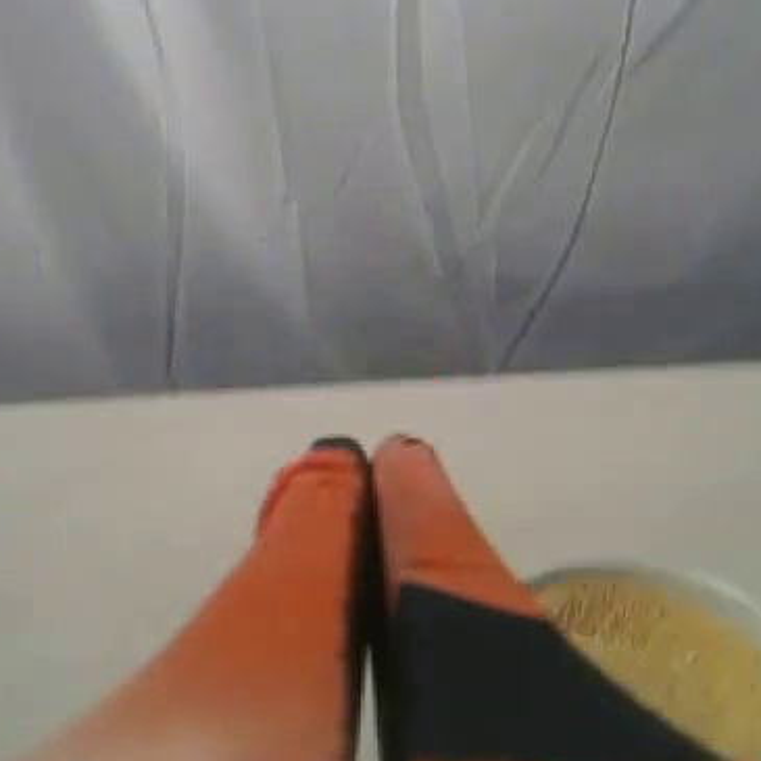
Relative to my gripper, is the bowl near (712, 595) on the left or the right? Right
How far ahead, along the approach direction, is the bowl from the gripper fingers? Roughly 24.7 centimeters
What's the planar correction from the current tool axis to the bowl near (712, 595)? 14.2 centimeters to the right, then 21.6 centimeters down
